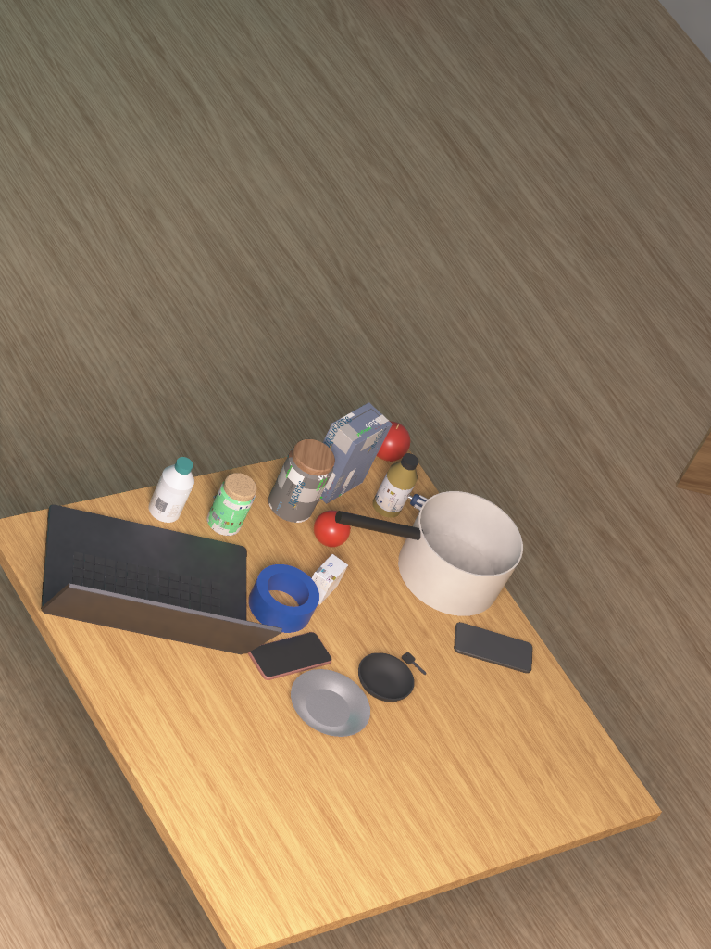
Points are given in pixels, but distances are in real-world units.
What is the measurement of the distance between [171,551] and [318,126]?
2.499 m

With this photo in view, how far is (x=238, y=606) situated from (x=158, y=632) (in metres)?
0.185

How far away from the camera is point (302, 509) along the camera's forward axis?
16.622 feet

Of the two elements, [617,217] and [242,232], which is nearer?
[242,232]

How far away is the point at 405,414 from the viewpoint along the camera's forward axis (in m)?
6.577

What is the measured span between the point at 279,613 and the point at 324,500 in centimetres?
35.0

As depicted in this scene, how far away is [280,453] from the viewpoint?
6.346 metres

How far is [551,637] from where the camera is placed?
20.494 ft

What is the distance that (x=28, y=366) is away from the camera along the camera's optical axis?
6.260 m

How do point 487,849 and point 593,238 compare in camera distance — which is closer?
point 487,849

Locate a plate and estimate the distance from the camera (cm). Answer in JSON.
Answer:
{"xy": [330, 702], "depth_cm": 483.0}

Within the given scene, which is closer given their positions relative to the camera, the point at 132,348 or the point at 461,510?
the point at 461,510

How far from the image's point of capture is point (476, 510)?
5.158 m

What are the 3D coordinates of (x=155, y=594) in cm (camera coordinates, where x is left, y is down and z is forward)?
(34.3, 20.5, 484.8)

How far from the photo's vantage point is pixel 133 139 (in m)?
6.916

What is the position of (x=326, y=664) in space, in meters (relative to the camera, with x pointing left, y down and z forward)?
(0.050, 0.327, 4.886)

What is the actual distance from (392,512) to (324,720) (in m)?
0.531

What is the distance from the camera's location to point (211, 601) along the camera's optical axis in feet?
16.017
